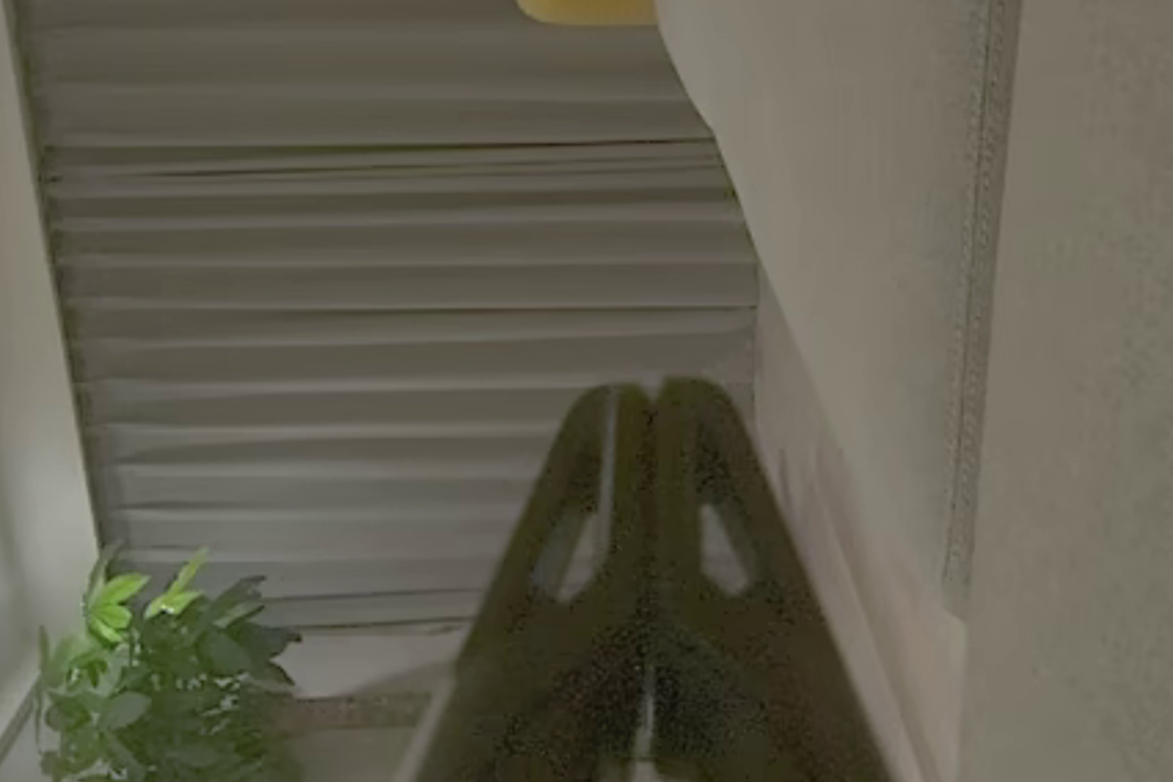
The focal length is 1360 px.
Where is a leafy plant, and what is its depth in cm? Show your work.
Pixel: (163, 684)
Edges: (34, 729), (279, 720)
Span in the image = √((279 - 34)² + (729 - 720)²) = 245 px
Physical span ≈ 60.3 cm
Depth = focal length · physical span / span in the image = 1360 · 60.3 / 245 = 334.7 cm
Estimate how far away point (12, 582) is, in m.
4.13
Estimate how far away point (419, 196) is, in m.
3.80
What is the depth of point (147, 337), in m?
3.90
